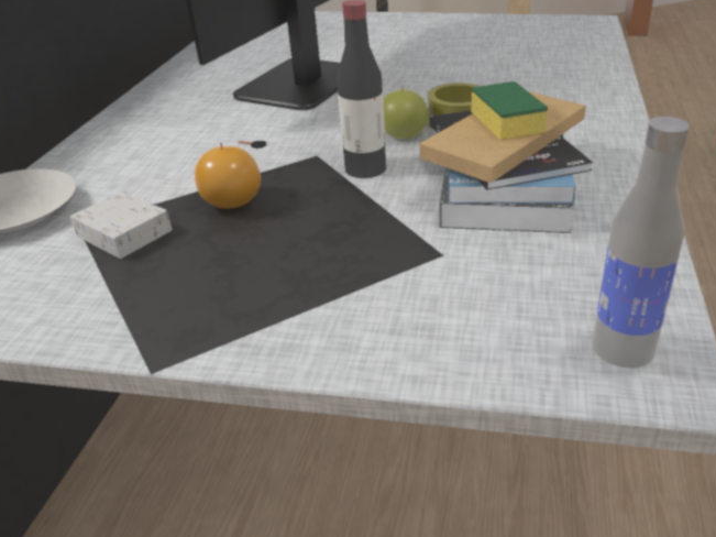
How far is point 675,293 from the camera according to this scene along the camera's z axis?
0.711m

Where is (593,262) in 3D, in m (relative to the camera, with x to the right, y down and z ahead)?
(0.269, -0.007, 0.767)

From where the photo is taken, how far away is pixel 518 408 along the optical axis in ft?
1.962

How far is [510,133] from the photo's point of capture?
82.7 cm

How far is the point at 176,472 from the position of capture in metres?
1.328

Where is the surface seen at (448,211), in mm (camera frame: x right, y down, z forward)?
(111, -69, 835)

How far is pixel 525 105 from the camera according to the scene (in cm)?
82.8

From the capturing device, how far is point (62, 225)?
91.5 cm

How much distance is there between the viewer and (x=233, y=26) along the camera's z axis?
1.073 meters

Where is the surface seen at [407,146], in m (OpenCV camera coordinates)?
(0.076, -0.185, 1.042)

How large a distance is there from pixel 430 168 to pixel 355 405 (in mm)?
450

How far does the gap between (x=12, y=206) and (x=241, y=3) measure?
0.448m

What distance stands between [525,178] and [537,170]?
0.019 m

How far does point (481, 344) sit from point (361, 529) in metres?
0.655

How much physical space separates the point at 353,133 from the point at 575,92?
475 mm

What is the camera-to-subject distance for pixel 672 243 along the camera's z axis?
0.549m

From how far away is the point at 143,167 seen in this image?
1.038m
